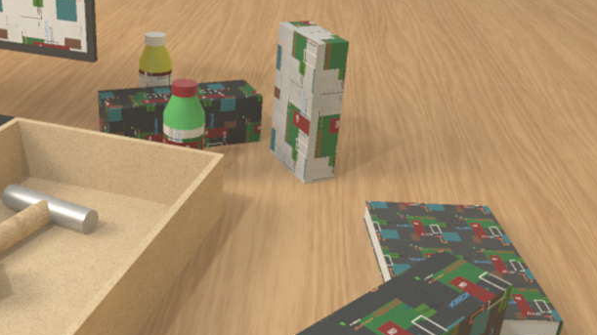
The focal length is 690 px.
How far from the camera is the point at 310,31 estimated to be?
2.747ft

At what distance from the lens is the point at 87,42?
0.790 m

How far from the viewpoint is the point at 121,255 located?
68.6cm

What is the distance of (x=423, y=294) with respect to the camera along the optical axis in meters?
0.516

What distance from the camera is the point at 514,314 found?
2.057 ft

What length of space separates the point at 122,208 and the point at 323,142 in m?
0.256

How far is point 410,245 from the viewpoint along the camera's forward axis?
0.717m

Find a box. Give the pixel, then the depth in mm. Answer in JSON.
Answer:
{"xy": [308, 100], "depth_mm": 829}

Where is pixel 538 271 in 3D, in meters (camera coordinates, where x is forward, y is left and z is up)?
(0.737, -0.247, -0.107)

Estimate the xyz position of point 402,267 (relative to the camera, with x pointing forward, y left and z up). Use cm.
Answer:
(68.0, -10.0, -9.6)

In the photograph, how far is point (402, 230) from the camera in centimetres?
74.4

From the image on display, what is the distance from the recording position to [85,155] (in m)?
0.787
